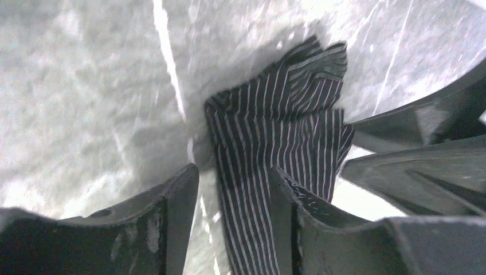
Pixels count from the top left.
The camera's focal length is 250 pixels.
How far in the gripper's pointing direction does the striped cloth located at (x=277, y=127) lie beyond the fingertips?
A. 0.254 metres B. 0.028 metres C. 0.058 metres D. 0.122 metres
B
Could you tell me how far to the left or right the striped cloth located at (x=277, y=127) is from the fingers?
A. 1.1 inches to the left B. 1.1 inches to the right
B
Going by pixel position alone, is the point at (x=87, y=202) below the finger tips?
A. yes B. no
A
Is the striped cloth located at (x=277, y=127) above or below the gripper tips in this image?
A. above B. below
A
